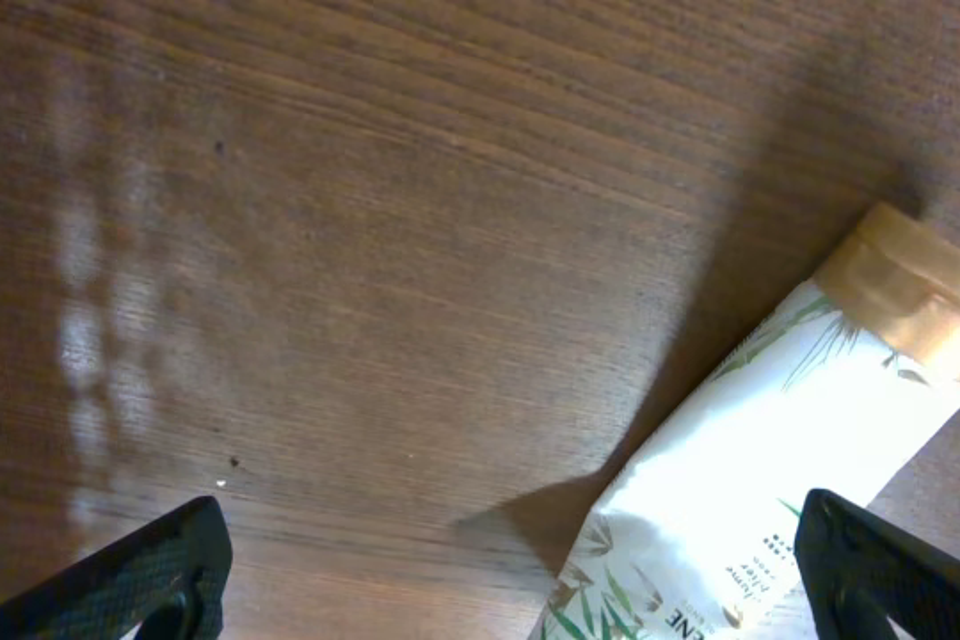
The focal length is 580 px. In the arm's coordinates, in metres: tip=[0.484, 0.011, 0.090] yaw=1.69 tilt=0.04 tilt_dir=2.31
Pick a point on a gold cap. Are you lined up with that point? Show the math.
Gold cap: at (952, 312)
Where the gripper would land: (504, 302)
Gap right in the image: about 0.105 m
Gap up in the image: about 0.018 m
Image right, in the arm's axes = (cos(yaw), sin(yaw)) = (cos(1.69), sin(1.69)) = (-0.119, 0.993)
Image up, in the arm's axes = (-sin(yaw), cos(yaw)) = (-0.993, -0.119)
Move = gap right * image right + gap up * image up = 0.105 * (-0.119, 0.993) + 0.018 * (-0.993, -0.119) = (-0.030, 0.102) m
Target = tip + move = (0.484, 0.011) + (-0.030, 0.102) = (0.454, 0.113) m
Length of the move = sqrt((-0.030)^2 + 0.102^2) = 0.106 m
Lined up (within 0.02 m)? 0.106 >= 0.02, so no
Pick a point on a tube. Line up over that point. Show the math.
Tube: at (854, 372)
Where the gripper would land: (504, 302)
Gap right in the image: about 0.089 m
Gap up in the image: about -0.002 m
Image right, in the arm's axes = (cos(yaw), sin(yaw)) = (cos(1.69), sin(1.69)) = (-0.119, 0.993)
Image up, in the arm's axes = (-sin(yaw), cos(yaw)) = (-0.993, -0.119)
Move = gap right * image right + gap up * image up = 0.089 * (-0.119, 0.993) + (-0.002) * (-0.993, -0.119) = (-0.009, 0.089) m
Target = tip + move = (0.484, 0.011) + (-0.009, 0.089) = (0.475, 0.100) m
Length of the move = sqrt((-0.009)^2 + 0.089^2) = 0.089 m
Lined up already (within 0.02 m)? 0.089 >= 0.02, so no
